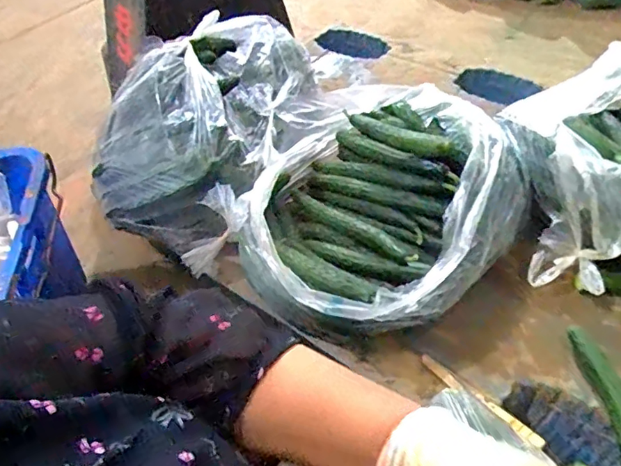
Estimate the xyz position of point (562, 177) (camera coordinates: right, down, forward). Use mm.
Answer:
(408, -90, 826)

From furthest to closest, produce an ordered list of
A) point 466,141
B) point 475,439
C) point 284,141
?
point 284,141
point 466,141
point 475,439

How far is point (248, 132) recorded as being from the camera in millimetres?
900

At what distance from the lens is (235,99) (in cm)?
89.6

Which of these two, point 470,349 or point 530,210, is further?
point 530,210

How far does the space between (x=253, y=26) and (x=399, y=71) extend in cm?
53.8

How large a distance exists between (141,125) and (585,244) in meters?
0.760

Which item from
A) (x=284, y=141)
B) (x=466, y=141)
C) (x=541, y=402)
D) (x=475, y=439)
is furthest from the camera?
(x=284, y=141)

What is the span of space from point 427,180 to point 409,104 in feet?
0.563

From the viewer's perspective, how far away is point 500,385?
30.04 inches

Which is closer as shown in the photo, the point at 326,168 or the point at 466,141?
the point at 466,141

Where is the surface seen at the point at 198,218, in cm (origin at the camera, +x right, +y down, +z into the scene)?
(-20.3, -2.7, 88.2)

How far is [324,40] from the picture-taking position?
61.68 inches

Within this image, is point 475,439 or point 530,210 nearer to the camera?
point 475,439

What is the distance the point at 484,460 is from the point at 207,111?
69.5 cm

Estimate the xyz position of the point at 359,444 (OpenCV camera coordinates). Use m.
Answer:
(0.030, 0.130, 0.306)

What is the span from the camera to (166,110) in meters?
0.806

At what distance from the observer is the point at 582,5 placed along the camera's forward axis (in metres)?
2.132

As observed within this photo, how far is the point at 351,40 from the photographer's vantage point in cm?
155.0

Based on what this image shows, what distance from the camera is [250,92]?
89.7 cm

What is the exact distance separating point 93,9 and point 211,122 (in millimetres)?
1617

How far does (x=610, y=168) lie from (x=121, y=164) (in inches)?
31.16

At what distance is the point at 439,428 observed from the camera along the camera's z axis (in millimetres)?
279
